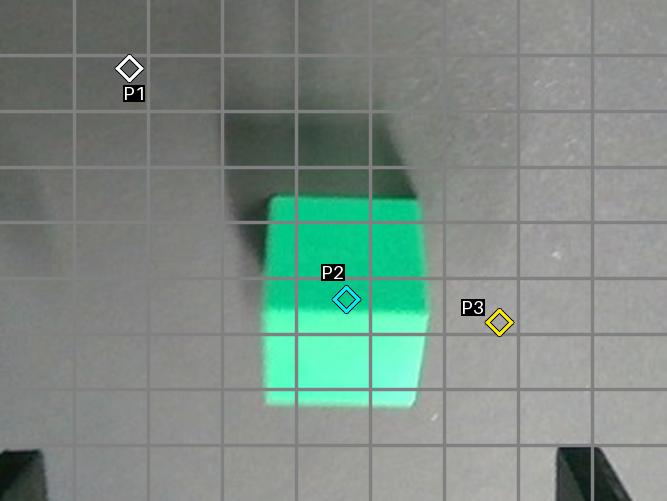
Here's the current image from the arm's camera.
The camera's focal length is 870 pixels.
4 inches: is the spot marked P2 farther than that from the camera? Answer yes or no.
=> yes
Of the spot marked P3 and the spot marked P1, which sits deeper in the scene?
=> the spot marked P3
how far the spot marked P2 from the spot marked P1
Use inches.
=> 2.6 inches
